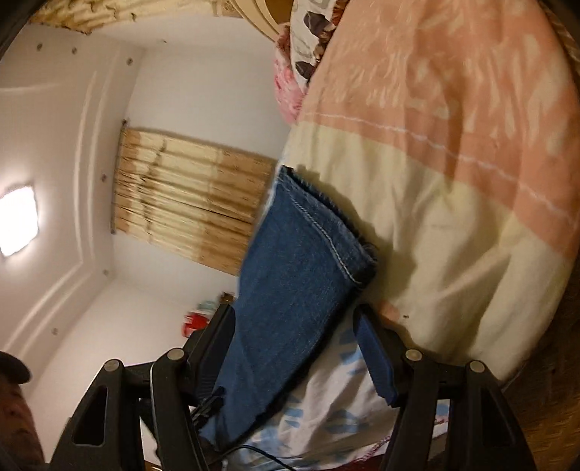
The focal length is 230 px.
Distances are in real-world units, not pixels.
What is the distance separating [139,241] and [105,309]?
3.905ft

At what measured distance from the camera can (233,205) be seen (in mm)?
2545

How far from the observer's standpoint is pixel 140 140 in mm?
2205

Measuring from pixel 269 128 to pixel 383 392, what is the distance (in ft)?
8.12

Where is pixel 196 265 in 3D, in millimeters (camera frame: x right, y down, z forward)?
(-1259, 387, 2935)

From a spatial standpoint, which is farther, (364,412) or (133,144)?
(133,144)

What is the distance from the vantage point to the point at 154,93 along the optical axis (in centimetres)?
202.1

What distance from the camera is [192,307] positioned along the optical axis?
10.611 feet

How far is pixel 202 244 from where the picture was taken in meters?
2.76

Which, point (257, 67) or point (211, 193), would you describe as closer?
point (257, 67)

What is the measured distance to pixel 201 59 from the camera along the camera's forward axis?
188.1cm

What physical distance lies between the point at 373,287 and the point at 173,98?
2.87 metres

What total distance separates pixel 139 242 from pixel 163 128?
160.2 cm

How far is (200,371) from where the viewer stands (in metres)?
0.07

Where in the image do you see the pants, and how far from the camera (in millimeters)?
(309,259), 137 millimeters

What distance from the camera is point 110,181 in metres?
2.36

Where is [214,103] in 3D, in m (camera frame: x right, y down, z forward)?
(-0.810, -1.425, 2.110)

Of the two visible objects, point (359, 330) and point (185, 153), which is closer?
point (359, 330)
